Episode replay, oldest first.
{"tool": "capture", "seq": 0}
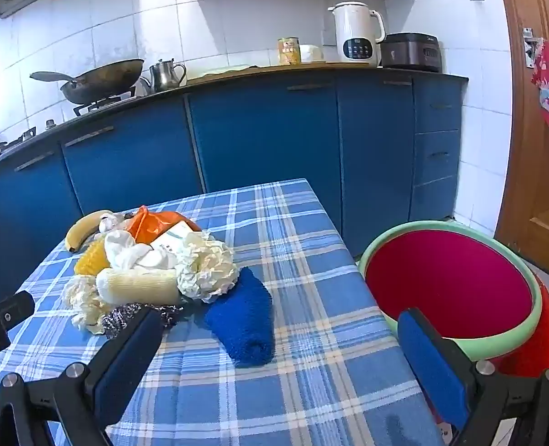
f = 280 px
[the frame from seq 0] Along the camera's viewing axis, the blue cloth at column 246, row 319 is 0.21 meters out.
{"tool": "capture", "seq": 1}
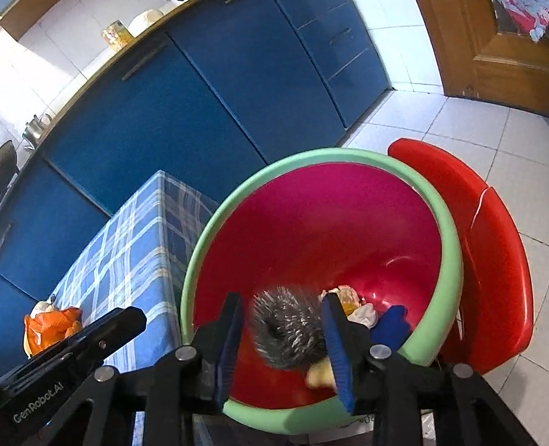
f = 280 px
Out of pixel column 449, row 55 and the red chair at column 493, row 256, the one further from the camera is pixel column 449, row 55.
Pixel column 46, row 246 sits 0.59 meters from the camera.
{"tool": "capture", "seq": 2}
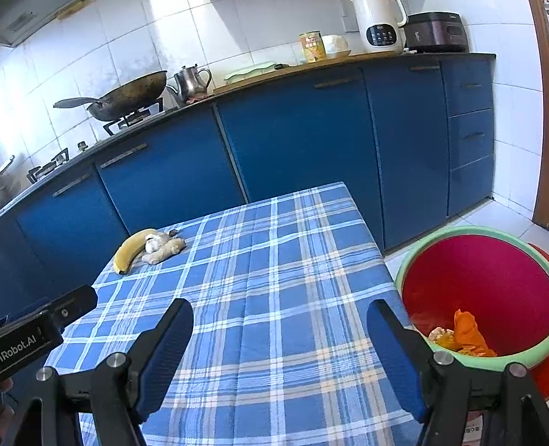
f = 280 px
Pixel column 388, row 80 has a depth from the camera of 0.78 meters.
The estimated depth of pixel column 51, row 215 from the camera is 0.67 meters.
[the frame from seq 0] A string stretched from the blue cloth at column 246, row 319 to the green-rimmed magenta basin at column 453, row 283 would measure 0.35 meters.
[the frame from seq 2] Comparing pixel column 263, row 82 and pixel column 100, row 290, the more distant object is pixel column 263, row 82.
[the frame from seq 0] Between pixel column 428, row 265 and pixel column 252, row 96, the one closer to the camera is pixel column 428, row 265.
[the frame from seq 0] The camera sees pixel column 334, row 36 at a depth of 1.20 meters.
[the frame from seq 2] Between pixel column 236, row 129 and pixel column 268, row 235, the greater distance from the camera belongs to pixel column 236, row 129.
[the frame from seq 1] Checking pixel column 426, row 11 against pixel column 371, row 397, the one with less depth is pixel column 371, row 397.
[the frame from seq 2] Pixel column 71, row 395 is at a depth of 0.06 meters.
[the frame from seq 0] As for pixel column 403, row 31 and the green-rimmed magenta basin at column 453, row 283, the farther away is pixel column 403, row 31.
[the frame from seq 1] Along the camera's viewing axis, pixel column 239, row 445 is 0.16 meters out.
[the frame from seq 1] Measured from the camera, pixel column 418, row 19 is 0.77 meters away.
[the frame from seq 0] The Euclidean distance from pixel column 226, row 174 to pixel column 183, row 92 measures 0.27 meters.
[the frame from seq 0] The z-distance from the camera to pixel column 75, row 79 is 0.62 meters.
